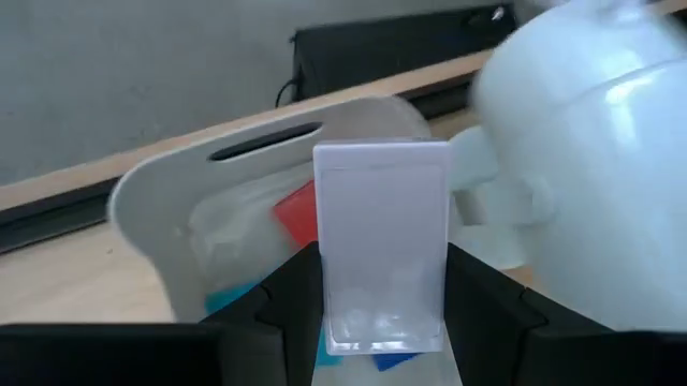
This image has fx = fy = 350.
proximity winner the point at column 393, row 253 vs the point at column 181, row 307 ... point at column 393, row 253
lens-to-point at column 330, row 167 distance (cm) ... 8.9
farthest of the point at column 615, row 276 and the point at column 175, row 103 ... point at column 175, row 103
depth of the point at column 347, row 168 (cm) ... 8.9
